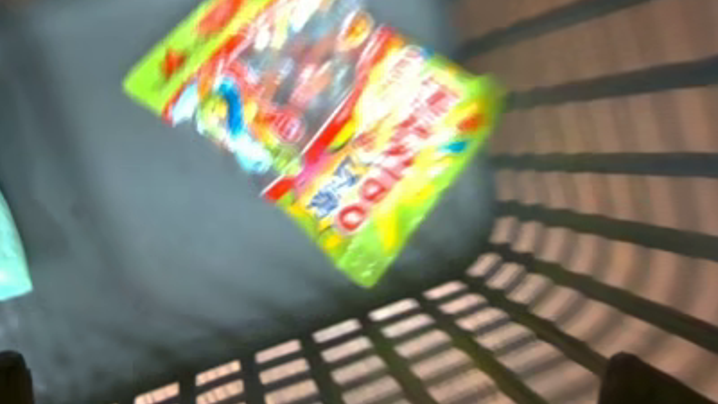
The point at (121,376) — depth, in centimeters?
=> approximately 34.1 cm
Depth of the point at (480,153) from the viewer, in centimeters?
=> approximately 37.0 cm
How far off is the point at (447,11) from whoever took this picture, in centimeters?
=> approximately 35.2 cm
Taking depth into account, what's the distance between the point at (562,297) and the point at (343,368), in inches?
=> approximately 4.6 in
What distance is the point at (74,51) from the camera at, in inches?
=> approximately 12.5 in
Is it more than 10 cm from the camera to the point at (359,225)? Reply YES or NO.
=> YES
